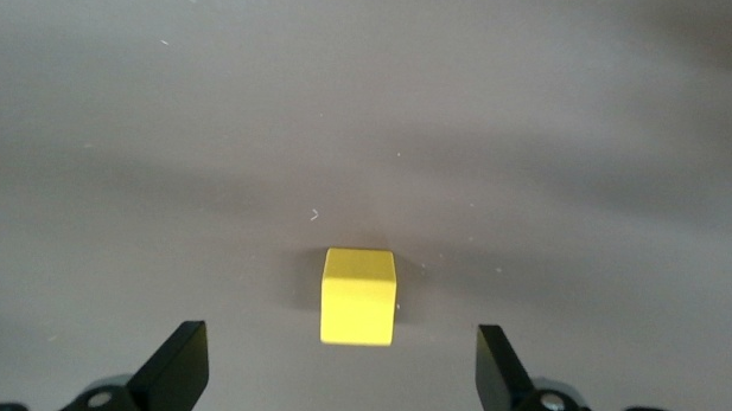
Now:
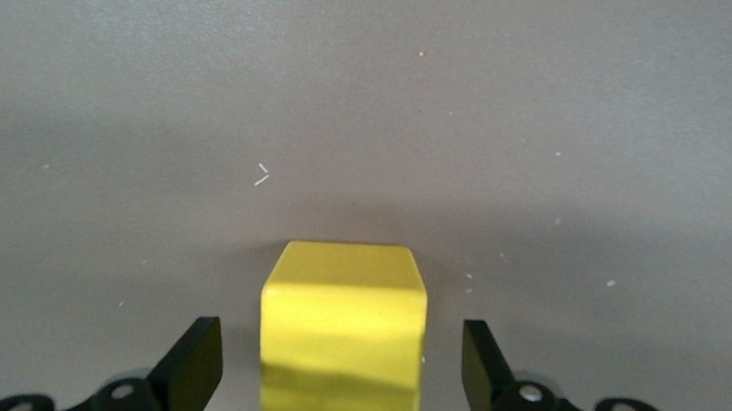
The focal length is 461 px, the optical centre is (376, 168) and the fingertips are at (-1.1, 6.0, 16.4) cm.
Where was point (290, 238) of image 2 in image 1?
[329, 246]
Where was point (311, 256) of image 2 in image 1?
[341, 259]
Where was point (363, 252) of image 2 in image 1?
[367, 256]
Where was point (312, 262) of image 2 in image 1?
[343, 263]
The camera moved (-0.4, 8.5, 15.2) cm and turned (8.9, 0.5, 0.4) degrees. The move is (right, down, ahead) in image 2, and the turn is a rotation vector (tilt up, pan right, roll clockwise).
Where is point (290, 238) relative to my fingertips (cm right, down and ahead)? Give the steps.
In image 1: (329, 246)
Lens distortion: small
Without the rotation = (329, 246) rotated by (-8.9, -0.5, -0.4) degrees = (324, 323)
Disparity in y = 323 − 238 = 85 px
Pixels from centre = 323 − 168 = 155 px
Depth = (focal length × move down − pixels from centre × move ahead) ÷ disparity = (461 × 8.5 − 155 × 15.2) ÷ 85 = (3918.5 − 2356) ÷ 85 = 1562.5 ÷ 85 = 18.4 cm
Right of the camera = (x − centre x) × depth ÷ focal length = (290 − 376) × 18.4 ÷ 461 = -3.4 cm
Down from the camera = (y − centre y) × depth ÷ focal length = (238 − 168) × 18.4 ÷ 461 = 2.8 cm
Offset = (right, down, depth) − fingertips = (-3.4, 2.8, 18.4) − (-1.1, 6.0, 16.4) = (-2.3, -3.2, 2.0) cm
Between the fingers? no
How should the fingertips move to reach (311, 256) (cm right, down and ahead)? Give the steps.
In image 1: (341, 259)
Lens distortion: small
Without the rotation = (341, 259) rotated by (-8.9, -0.5, -0.4) degrees = (336, 337)
Disparity in y = 337 − 256 = 81 px
Pixels from centre = 337 − 168 = 169 px
Depth = (focal length × move down − pixels from centre × move ahead) ÷ disparity = (461 × 8.5 − 169 × 15.2) ÷ 81 = (3918.5 − 2568.8) ÷ 81 = 1349.7 ÷ 81 = 16.7 cm
Right of the camera = (x − centre x) × depth ÷ focal length = (311 − 376) × 16.7 ÷ 461 = -2.4 cm
Down from the camera = (y − centre y) × depth ÷ focal length = (256 − 168) × 16.7 ÷ 461 = 3.2 cm
Offset = (right, down, depth) − fingertips = (-2.4, 3.2, 16.7) − (-1.1, 6.0, 16.4) = (-1.3, -2.8, 0.3) cm
Between the fingers? no
